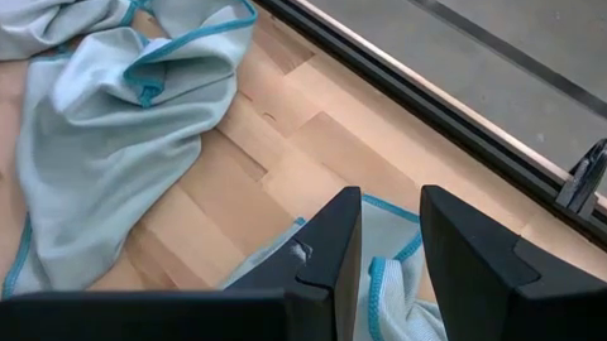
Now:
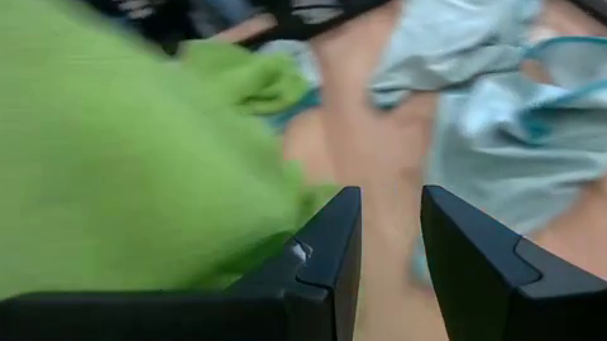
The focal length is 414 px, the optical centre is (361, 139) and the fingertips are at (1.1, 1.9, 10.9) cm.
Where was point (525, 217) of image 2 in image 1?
[149, 185]
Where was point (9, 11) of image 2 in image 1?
out of view
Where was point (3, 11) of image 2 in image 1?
out of view
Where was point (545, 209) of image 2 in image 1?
[171, 170]
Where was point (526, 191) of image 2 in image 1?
[142, 157]
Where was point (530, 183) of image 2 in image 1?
[145, 148]
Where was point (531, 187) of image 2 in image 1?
[147, 152]
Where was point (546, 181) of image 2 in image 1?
[163, 141]
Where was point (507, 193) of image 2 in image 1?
[120, 166]
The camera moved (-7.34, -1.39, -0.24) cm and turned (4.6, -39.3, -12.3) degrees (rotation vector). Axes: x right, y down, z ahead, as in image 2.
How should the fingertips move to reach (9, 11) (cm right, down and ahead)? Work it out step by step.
In image 1: out of view, so can't triangulate
Estimated depth ≈ 10.9 cm
Right of the camera = (x - centre x) * depth / focal length = (9 - 361) * 10.9 / 414 = -9.3 cm
Down from the camera = (y - centre y) * depth / focal length = (11 - 139) * 10.9 / 414 = -3.4 cm
Offset = (right, down, depth) - fingertips = (-9.3, -3.4, 10.9) - (1.1, 1.9, 10.9) = (-10.4, -5.3, 0.0) cm
Would the fingertips close on that exact spot? no
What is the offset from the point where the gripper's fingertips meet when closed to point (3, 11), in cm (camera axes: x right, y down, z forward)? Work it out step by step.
In image 1: out of view, so can't triangulate
Estimated depth ≈ 10.8 cm
Right of the camera ≈ -9.5 cm
Down from the camera ≈ -3.4 cm
Offset = (right, down, depth) - fingertips = (-9.5, -3.4, 10.8) - (1.1, 1.9, 10.9) = (-10.6, -5.3, -0.1) cm
Would the fingertips close on that exact spot? no
